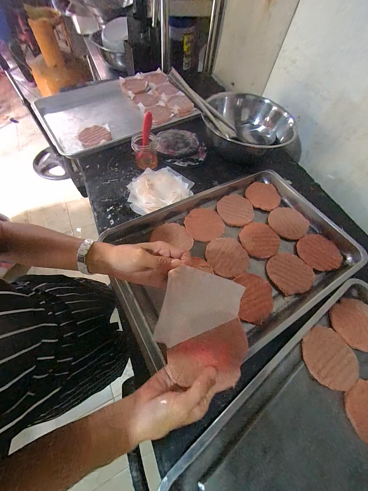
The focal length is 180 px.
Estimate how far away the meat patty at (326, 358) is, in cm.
38.2
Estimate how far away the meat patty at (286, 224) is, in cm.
54.0
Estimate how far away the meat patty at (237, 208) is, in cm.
55.3
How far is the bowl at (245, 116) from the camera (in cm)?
63.6
